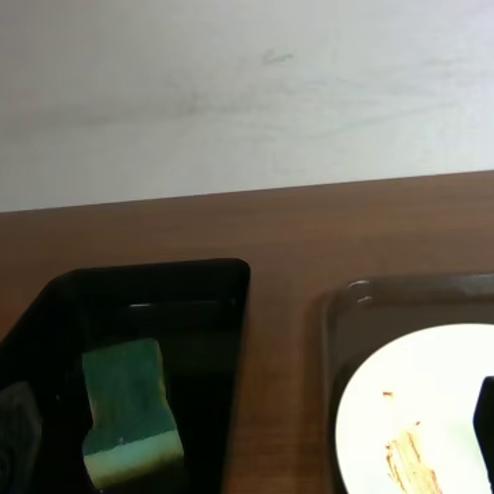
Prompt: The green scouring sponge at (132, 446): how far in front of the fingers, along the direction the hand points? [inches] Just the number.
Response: 4

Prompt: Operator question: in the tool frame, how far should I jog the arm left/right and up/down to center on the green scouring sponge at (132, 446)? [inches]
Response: left 3 and down 6

